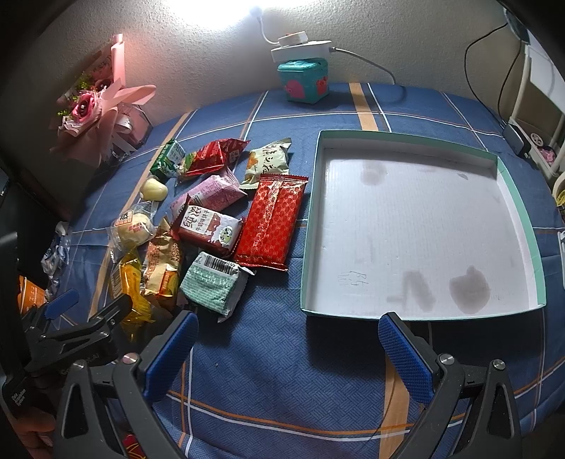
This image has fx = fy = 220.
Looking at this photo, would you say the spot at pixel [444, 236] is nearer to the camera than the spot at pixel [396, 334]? no
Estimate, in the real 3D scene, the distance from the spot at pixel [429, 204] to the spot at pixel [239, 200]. 23.7 cm
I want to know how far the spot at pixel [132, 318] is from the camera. 19.4 cm
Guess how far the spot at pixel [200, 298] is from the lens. 19.5 cm
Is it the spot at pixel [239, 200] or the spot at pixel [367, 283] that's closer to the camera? the spot at pixel [367, 283]
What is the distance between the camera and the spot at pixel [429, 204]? 21.0 cm
